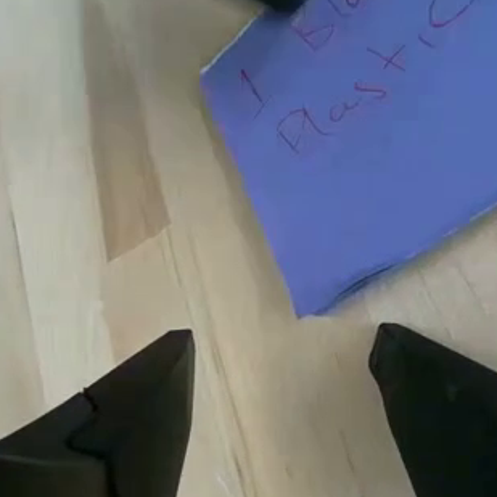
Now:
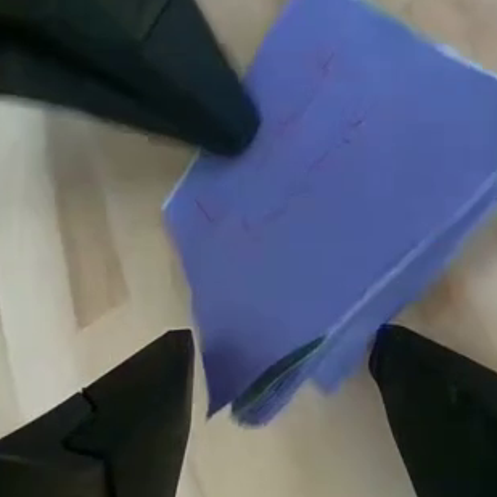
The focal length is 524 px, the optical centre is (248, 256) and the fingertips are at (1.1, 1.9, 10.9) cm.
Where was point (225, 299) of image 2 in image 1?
[282, 214]
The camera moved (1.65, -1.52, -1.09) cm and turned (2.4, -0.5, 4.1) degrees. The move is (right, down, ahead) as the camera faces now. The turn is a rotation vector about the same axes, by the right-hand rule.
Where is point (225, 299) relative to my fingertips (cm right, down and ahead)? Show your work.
Match in image 1: (282, 214)
Lens distortion: small
Without the rotation = (282, 214) rotated by (-2.4, 0.5, -4.1) degrees = (284, 234)
Disparity in y = 234 - 299 = -65 px
Pixels from centre = 234 - 256 = -22 px
Depth = (focal length * move down - pixels from centre * move ahead) / disparity = (524 * (-1.52) - (-22) * (-1.09)) / (-65) = (-796.48 - 23.98) / (-65) = -820.46 / (-65) = 12.6 cm
Right of the camera = (x - centre x) * depth / focal length = (225 - 248) * 12.6 / 524 = -0.6 cm
Down from the camera = (y - centre y) * depth / focal length = (299 - 256) * 12.6 / 524 = 1.0 cm
Offset = (right, down, depth) - fingertips = (-0.6, 1.0, 12.6) - (1.1, 1.9, 10.9) = (-1.7, -0.9, 1.7) cm
Would the fingertips close on that exact spot? no
